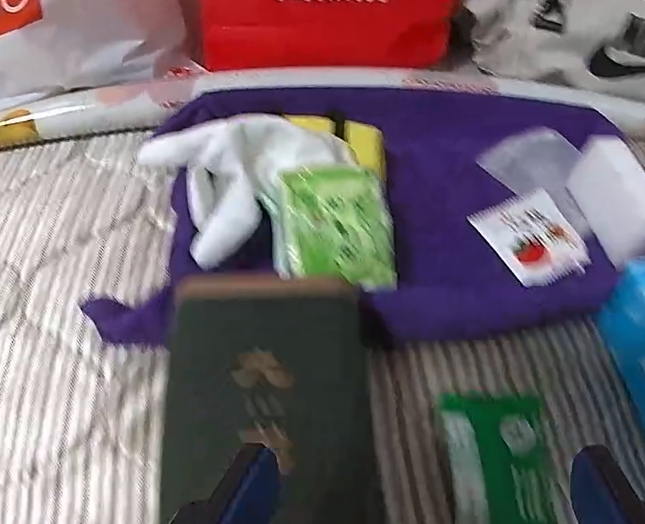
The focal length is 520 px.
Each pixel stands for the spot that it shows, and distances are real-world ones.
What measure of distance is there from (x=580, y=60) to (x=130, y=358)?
0.450m

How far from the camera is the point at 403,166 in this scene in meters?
0.372

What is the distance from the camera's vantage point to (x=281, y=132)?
291 mm

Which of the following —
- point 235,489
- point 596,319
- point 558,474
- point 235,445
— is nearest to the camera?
point 235,489

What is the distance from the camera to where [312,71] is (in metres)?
0.401

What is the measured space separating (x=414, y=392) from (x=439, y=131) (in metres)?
0.225

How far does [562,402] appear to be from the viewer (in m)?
0.250

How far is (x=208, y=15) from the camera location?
419 millimetres

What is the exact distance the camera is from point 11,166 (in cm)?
37.6

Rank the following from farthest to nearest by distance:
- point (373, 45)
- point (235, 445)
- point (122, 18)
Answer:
point (373, 45) > point (122, 18) > point (235, 445)

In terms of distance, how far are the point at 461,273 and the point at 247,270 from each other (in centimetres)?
12.6

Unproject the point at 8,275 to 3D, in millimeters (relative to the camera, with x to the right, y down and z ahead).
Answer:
(-214, 3, 303)

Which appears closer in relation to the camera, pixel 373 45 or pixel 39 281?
pixel 39 281

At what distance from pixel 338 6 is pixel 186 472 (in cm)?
39.3

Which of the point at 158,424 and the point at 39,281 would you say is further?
the point at 39,281

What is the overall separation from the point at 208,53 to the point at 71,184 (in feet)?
0.580

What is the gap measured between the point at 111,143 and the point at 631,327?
39.7cm

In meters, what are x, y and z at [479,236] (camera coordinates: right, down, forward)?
(0.101, -0.017, 0.325)

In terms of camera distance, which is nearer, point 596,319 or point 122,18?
point 596,319

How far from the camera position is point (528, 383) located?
0.848 feet

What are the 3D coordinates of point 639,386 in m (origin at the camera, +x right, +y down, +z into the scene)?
(0.172, 0.066, 0.239)

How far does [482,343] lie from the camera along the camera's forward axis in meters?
0.276

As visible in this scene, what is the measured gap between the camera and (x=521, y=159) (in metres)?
0.375
